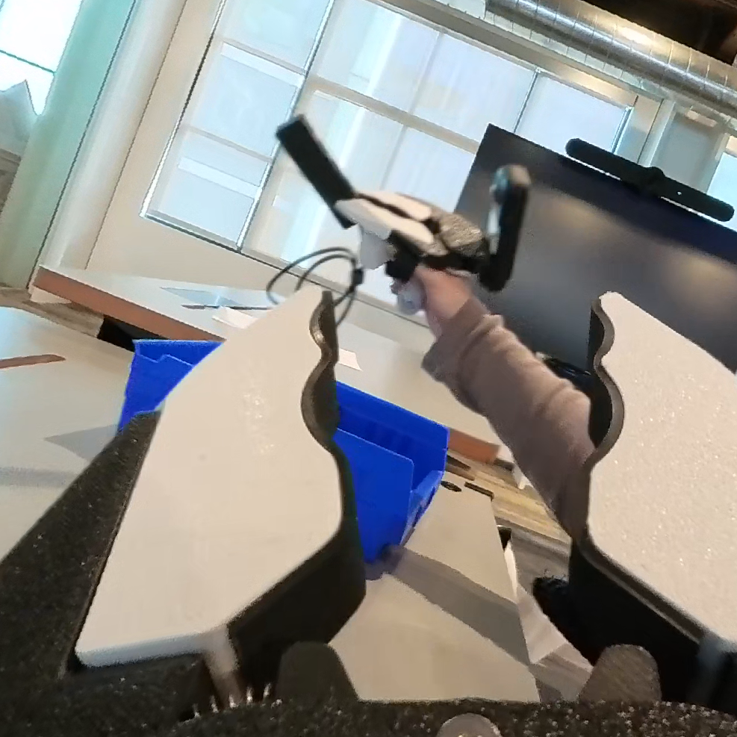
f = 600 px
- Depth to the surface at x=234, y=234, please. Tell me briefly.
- About 4.53 meters from the camera.
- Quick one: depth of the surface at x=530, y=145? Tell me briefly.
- Roughly 2.83 meters.
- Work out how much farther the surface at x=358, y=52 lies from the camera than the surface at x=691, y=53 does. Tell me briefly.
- By about 1.08 meters.
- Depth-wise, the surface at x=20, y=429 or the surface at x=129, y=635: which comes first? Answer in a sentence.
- The closer one is the surface at x=129, y=635.
